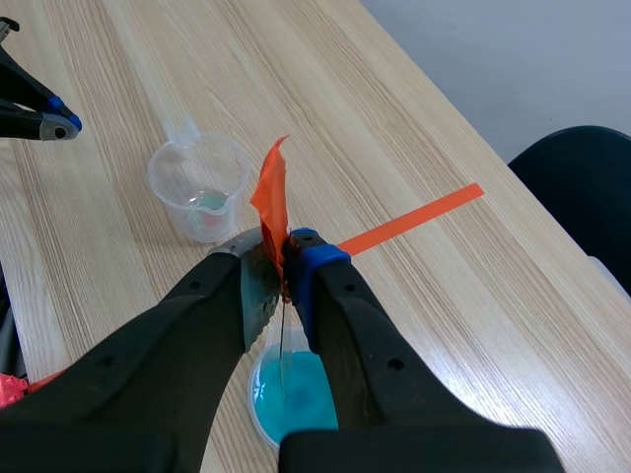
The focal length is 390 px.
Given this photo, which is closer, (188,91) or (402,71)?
(188,91)

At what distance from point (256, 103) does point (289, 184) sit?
14.0 centimetres

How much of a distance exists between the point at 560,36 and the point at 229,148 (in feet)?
2.80

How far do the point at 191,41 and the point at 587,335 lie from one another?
2.141 feet

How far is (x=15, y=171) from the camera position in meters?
0.43

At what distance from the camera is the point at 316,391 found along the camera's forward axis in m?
0.36

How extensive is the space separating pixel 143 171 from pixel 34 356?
0.22 meters

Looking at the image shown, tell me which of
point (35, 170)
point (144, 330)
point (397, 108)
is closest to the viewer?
point (144, 330)

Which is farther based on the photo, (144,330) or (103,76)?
(103,76)

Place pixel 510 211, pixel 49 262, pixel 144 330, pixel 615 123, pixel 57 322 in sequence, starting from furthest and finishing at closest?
1. pixel 615 123
2. pixel 510 211
3. pixel 49 262
4. pixel 57 322
5. pixel 144 330

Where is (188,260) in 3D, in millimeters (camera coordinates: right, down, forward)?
(-142, 28, 411)

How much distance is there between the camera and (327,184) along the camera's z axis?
0.48 meters

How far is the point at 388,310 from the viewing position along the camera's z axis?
41.6cm

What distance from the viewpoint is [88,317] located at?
37.1 centimetres

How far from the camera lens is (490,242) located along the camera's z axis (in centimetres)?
47.3

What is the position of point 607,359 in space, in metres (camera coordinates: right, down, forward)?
(0.319, 0.139, 0.424)

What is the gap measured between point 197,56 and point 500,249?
49.4 cm

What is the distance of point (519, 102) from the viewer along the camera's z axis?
39.63 inches

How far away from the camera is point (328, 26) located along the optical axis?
62.6cm

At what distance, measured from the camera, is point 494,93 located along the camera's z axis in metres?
1.00

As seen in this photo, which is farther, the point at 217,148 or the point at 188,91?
the point at 188,91

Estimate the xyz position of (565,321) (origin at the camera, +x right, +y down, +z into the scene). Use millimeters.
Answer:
(280, 100, 438)

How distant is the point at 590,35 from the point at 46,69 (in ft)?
3.38
